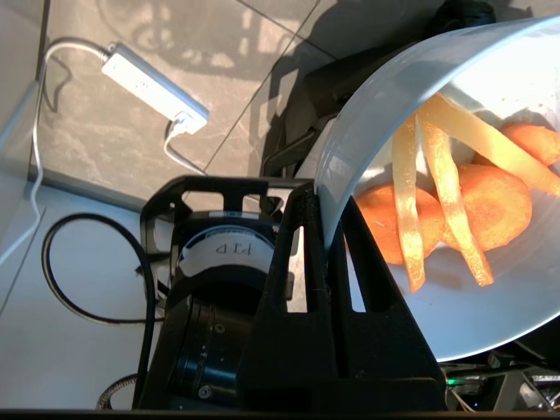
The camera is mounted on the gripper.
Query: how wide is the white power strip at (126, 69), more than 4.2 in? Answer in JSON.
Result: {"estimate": false}
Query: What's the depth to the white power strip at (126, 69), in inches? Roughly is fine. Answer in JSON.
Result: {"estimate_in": 28}
